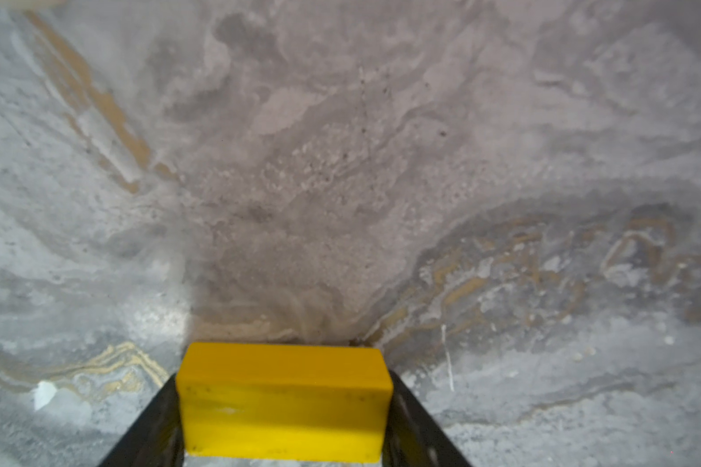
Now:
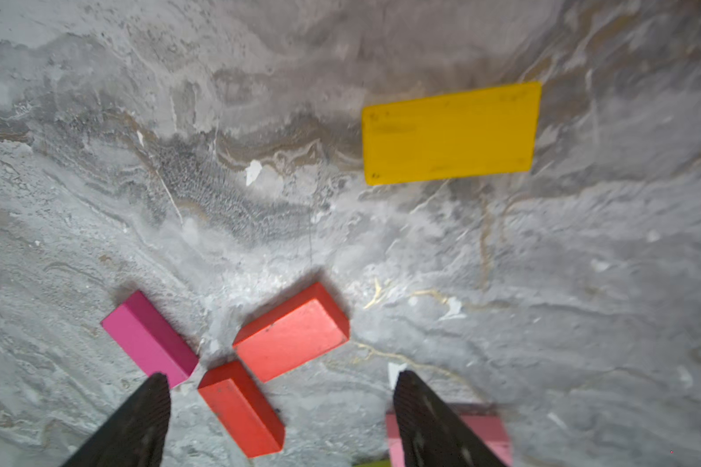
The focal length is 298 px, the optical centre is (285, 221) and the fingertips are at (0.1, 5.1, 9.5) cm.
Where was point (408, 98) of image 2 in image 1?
[250, 333]
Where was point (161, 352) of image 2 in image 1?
out of view
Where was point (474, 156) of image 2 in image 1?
[318, 445]
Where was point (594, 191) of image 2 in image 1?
[450, 431]
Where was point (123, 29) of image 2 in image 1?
out of view
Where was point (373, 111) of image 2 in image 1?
[190, 383]
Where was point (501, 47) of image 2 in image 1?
[355, 291]
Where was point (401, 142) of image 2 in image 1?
[230, 416]
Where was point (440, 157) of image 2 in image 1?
[277, 441]
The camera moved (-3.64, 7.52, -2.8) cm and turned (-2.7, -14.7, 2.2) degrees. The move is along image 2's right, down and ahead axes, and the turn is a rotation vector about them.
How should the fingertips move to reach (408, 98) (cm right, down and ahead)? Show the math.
Same point in image 1: (250, 333)
Lens distortion: small
With the camera's turn undone = (250, 333) rotated by (2.7, 14.7, -2.2) degrees = (331, 317)
Parallax in y = 317 − 98 = 219 px
Pixels from centre = 317 − 221 = 96 px
Depth = (focal length × move down − pixels from centre × move ahead) / parallax = (298 × 7.52 − 96 × (-2.8)) / 219 = (2240.96 − (-268.8)) / 219 = 2509.76 / 219 = 11.5 cm
Right of the camera ≈ 4.8 cm
Down from the camera ≈ -4.5 cm
Offset = (right, down, depth) − fingertips = (4.8, -4.5, 11.5) − (0.1, 5.1, 9.5) = (4.7, -9.6, 2.0) cm
Is that point where the fingertips would close? no
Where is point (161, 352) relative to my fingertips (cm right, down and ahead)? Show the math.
Same point in image 1: out of view, so can't triangulate
Depth ≈ 18.3 cm
Right of the camera ≈ -7.6 cm
Down from the camera ≈ 7.5 cm
Offset = (right, down, depth) − fingertips = (-7.6, 7.5, 18.3) − (0.1, 5.1, 9.5) = (-7.7, 2.4, 8.8) cm
Is that point where the fingertips would close? no
